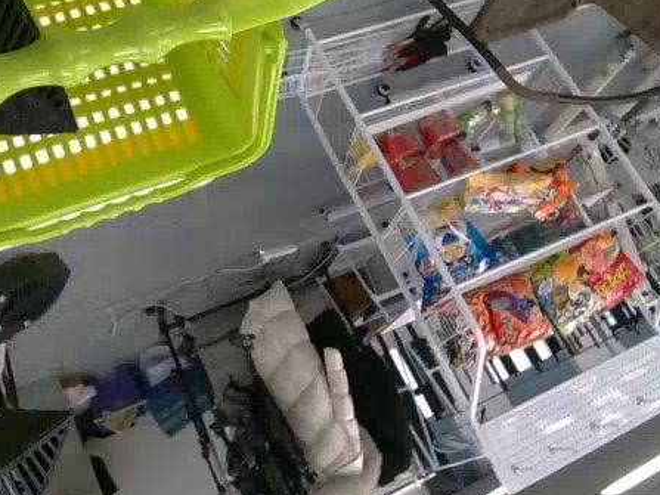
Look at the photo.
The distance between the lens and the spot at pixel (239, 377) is 3.3 meters.
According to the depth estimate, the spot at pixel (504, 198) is 1.7 meters from the camera.
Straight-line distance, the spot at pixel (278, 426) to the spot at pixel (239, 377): 0.4 meters.
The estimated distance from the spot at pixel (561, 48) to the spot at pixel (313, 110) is 1.3 meters.
